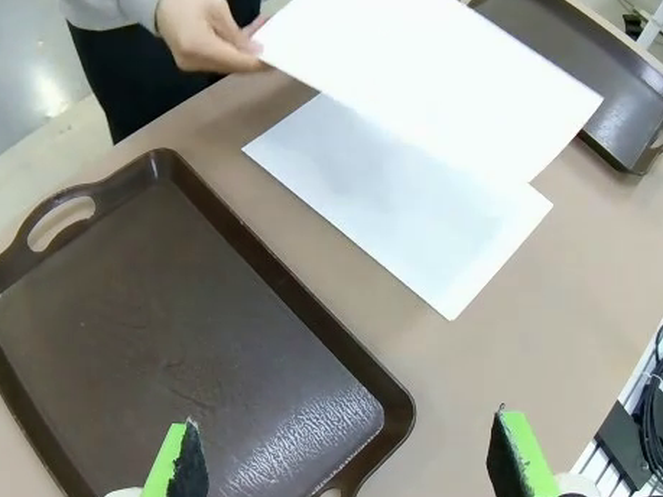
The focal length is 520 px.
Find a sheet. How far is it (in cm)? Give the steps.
Location: (441, 227)
Endpoints: (308, 104), (502, 264)
Span in the image = sqrt((502 - 308)^2 + (264 - 104)^2) = 251 px
Physical span ≈ 29.6 cm
Depth = focal length * physical span / span in the image = 520 * 29.6 / 251 = 61.3 cm
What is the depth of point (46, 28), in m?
1.865
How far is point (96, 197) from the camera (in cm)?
50.8
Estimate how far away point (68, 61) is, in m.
1.778
